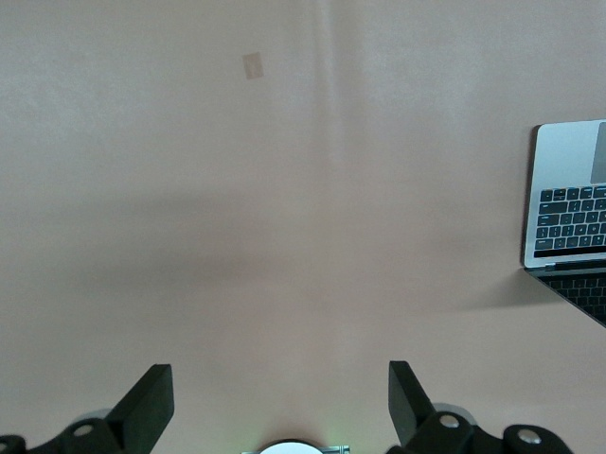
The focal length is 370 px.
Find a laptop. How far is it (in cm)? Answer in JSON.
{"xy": [564, 241], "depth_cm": 54.2}
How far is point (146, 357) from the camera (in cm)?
59.7
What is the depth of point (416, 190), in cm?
52.3
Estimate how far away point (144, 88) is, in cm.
48.1
